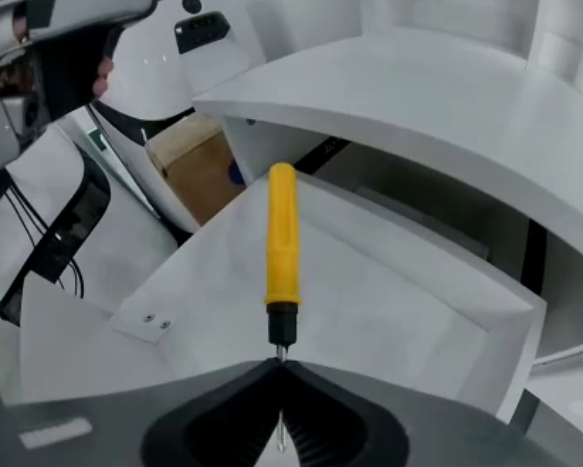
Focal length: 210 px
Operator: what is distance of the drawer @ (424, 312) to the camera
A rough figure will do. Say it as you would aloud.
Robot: nine inches
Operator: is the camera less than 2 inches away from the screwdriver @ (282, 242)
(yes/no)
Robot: no
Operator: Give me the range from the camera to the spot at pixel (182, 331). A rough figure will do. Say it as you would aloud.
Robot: ten inches
